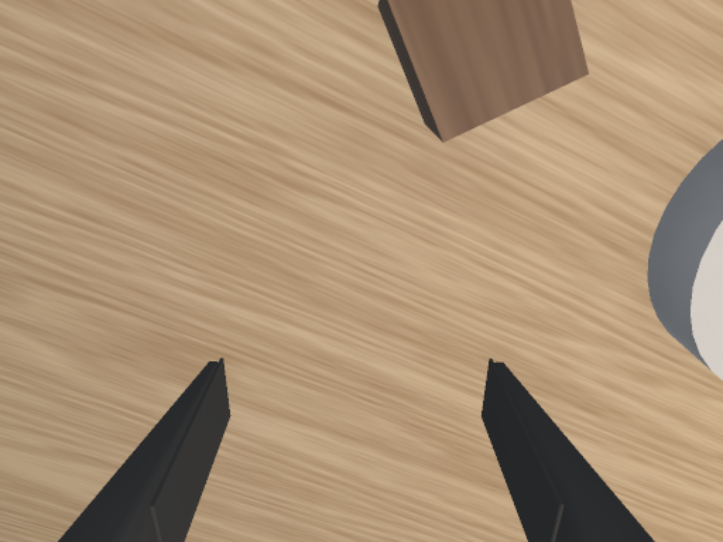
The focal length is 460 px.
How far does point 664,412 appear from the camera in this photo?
0.193m

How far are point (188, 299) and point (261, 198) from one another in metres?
0.050

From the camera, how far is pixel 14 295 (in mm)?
170

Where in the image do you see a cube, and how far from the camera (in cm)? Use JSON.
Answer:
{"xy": [482, 55], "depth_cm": 10.4}

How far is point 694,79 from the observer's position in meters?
0.139

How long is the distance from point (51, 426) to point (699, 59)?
0.899ft

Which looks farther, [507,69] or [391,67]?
[391,67]

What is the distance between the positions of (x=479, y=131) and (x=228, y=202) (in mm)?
86

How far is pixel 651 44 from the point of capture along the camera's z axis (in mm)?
135

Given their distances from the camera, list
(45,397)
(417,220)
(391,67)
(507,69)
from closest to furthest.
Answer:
(507,69) < (391,67) < (417,220) < (45,397)

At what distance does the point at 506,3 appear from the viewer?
0.100 metres

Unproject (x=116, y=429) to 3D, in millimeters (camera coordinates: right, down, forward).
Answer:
(-105, 68, 197)

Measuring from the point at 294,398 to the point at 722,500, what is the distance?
206 mm

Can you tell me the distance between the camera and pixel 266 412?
19.3 centimetres

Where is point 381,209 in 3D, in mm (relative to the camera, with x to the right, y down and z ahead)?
(7, -21, 156)

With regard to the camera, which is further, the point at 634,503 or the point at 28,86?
the point at 634,503

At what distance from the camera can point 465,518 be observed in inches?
8.68

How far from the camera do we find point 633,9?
0.131m
